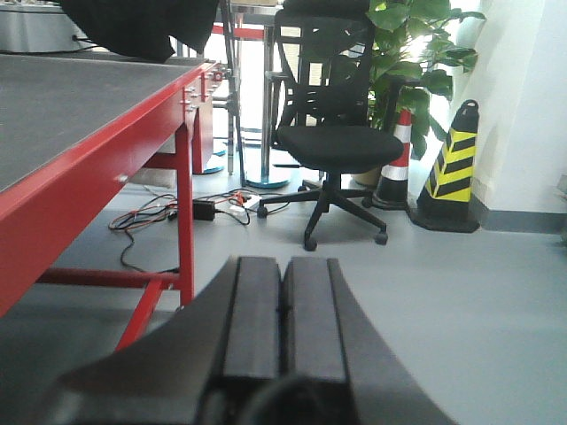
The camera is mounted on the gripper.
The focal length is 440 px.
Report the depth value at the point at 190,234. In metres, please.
~1.32 metres

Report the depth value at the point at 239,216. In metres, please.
~2.15 metres

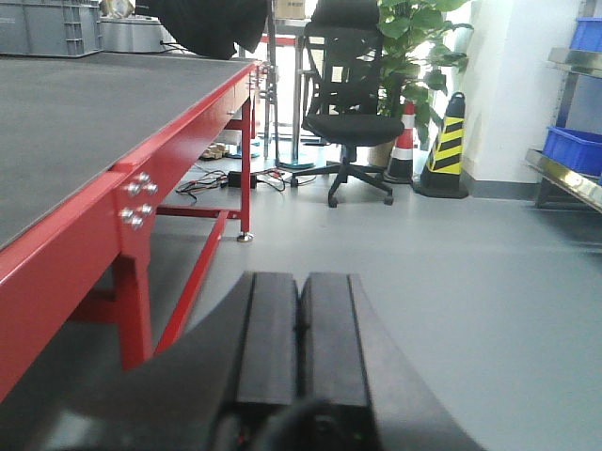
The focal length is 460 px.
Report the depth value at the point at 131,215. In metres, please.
~0.63 metres

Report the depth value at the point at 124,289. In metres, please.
~0.69 metres

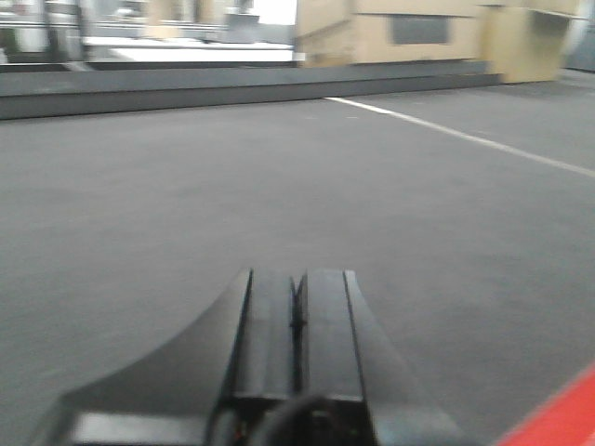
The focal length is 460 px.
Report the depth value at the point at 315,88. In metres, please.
~1.22 metres

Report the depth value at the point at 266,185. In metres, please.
~0.64 metres

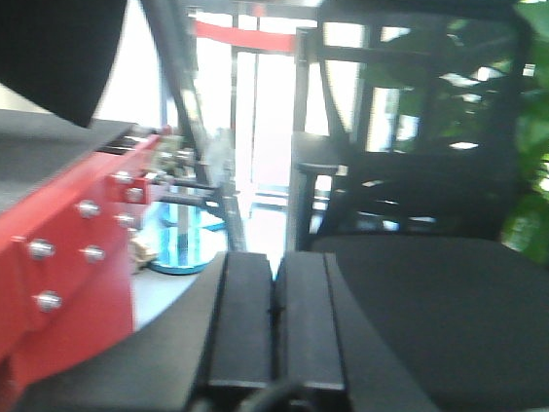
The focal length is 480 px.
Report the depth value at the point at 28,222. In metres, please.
~0.43 metres

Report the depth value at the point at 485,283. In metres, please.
~0.95 metres

